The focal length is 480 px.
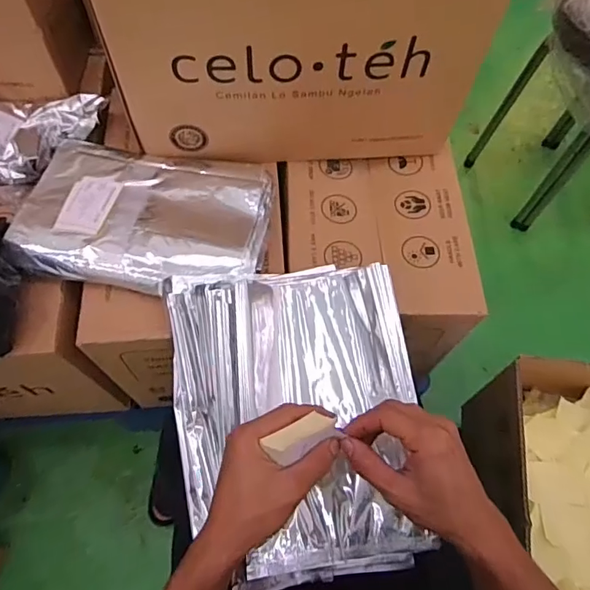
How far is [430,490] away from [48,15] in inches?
30.19

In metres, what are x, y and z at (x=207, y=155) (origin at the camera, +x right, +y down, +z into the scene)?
(-0.130, -0.207, 0.704)

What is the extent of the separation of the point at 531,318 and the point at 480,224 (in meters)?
0.294

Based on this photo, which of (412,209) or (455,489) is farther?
(412,209)

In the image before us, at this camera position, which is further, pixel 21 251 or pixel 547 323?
pixel 547 323

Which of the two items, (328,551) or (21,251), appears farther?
(21,251)

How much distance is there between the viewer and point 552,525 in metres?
0.660

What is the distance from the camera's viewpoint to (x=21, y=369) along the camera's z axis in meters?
0.763

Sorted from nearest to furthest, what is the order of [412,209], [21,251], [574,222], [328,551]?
[328,551], [21,251], [412,209], [574,222]

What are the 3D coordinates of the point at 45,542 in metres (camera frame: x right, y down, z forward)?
(-0.481, 0.476, 0.931)

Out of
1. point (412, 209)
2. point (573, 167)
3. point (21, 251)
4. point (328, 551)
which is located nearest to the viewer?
point (328, 551)

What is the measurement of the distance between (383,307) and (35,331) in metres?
0.431

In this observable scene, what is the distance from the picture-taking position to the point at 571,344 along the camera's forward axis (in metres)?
1.263

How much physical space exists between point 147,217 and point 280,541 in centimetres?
42.4

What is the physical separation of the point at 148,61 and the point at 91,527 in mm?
857

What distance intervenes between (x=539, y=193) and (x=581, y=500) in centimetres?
75.5

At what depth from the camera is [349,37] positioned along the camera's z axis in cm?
54.9

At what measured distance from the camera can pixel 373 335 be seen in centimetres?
53.7

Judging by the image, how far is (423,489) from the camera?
1.219 ft

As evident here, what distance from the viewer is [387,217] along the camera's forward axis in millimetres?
702

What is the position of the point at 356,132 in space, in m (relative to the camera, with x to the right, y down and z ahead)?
(0.090, -0.239, 0.694)

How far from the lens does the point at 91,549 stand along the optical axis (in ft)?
3.055

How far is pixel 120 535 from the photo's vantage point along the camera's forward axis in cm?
94.2
